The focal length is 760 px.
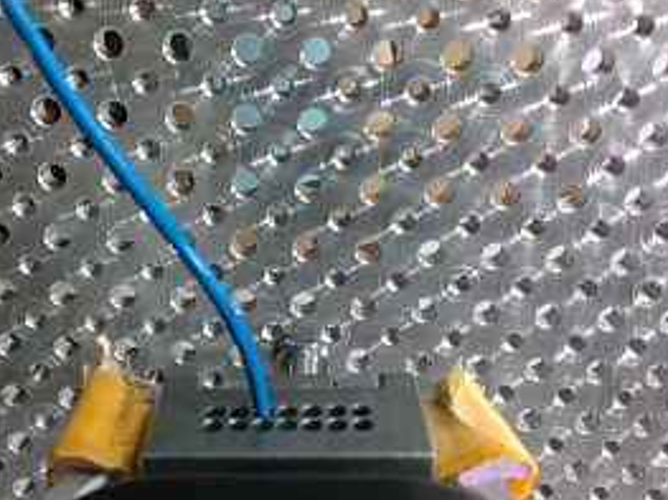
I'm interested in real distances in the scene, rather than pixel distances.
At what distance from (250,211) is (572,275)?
10.5 centimetres

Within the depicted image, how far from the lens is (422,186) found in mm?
240

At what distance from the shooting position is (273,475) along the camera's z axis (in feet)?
0.302

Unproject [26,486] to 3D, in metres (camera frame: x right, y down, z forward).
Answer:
(-0.115, 0.088, 0.275)

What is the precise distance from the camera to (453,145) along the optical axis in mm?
236

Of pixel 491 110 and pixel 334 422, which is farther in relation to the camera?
pixel 491 110

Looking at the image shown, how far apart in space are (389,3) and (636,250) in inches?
4.29

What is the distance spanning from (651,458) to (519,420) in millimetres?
49

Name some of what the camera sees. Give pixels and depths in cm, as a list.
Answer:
- connector (288, 425): 10.3 cm

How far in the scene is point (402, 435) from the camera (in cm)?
10.1

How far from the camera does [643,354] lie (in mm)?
263

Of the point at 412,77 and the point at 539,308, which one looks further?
the point at 539,308

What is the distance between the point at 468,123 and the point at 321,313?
0.076 metres

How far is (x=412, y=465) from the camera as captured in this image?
0.097m

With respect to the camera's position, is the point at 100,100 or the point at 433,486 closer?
the point at 433,486

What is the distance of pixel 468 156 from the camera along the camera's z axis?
0.238 m

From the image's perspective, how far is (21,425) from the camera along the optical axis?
10.42 inches

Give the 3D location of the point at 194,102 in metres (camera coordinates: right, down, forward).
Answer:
(-0.042, -0.044, 0.228)
